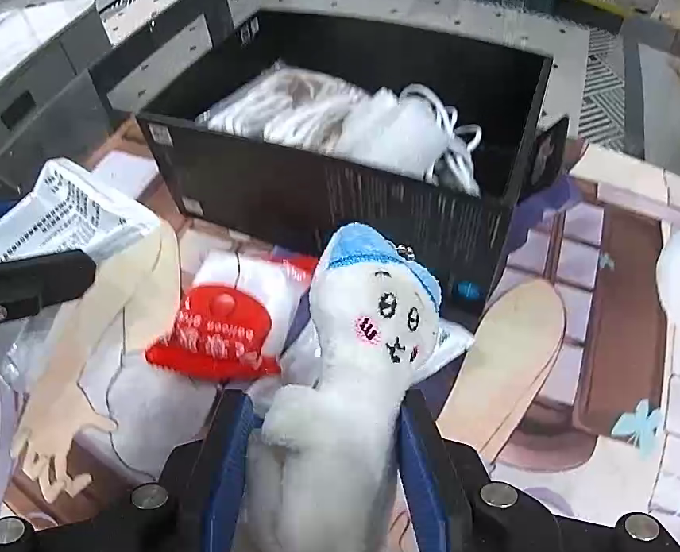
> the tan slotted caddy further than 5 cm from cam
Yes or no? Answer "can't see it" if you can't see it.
can't see it
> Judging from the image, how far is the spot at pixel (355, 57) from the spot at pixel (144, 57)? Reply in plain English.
That's roughly 29.8 cm.
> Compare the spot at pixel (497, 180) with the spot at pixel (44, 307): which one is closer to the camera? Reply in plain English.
That would be the spot at pixel (44, 307).
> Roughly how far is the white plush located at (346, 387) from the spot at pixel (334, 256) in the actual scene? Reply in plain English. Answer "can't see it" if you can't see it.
About 3.3 cm, straight-line.
